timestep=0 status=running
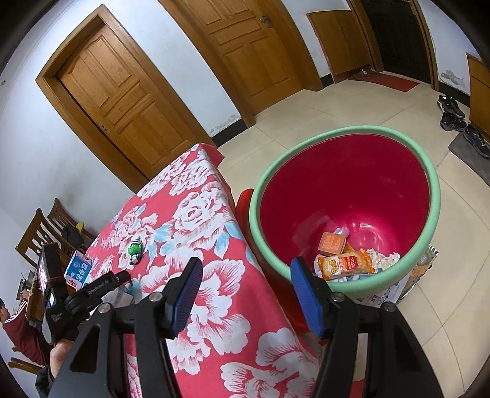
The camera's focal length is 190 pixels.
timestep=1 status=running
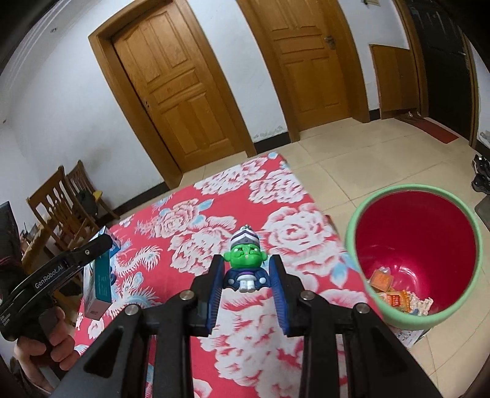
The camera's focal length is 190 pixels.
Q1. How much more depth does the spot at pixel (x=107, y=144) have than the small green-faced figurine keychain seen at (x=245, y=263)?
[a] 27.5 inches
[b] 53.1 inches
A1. b

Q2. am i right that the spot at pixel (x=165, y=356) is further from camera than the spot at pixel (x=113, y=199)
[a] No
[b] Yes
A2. a

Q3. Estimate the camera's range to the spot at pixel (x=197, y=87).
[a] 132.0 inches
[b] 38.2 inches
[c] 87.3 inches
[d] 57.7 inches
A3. d

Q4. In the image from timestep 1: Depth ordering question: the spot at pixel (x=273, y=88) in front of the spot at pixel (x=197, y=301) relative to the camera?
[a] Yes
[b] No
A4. b

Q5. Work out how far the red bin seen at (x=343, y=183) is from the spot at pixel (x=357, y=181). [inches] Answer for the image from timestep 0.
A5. 1.1 inches

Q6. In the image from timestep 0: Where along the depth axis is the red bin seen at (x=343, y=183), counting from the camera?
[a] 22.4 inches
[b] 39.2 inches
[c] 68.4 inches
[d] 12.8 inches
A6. d

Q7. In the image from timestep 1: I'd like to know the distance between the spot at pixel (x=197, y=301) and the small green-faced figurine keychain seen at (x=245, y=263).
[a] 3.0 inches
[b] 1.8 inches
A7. b

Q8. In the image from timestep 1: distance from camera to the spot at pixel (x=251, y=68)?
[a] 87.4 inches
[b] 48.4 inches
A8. b

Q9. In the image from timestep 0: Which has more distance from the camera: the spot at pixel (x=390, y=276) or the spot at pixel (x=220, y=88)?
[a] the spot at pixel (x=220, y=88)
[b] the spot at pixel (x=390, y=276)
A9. a

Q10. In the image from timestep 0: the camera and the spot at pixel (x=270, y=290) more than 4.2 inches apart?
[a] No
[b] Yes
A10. b

